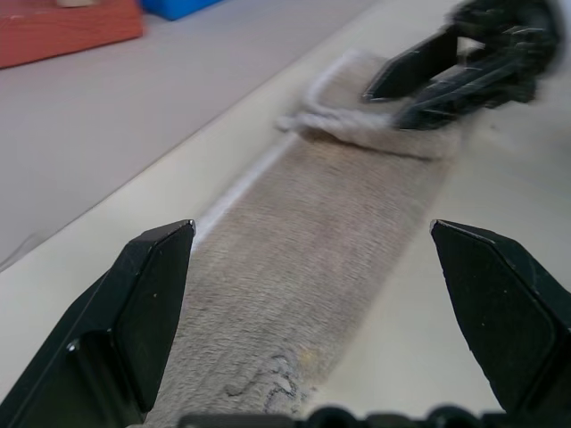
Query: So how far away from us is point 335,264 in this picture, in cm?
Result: ~20.1 centimetres
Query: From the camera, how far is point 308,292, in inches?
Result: ~7.5 inches
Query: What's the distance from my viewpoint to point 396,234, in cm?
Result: ~21.3 centimetres
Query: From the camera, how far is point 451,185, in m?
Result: ~0.235 metres
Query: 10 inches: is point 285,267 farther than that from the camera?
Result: no
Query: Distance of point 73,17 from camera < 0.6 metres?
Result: yes
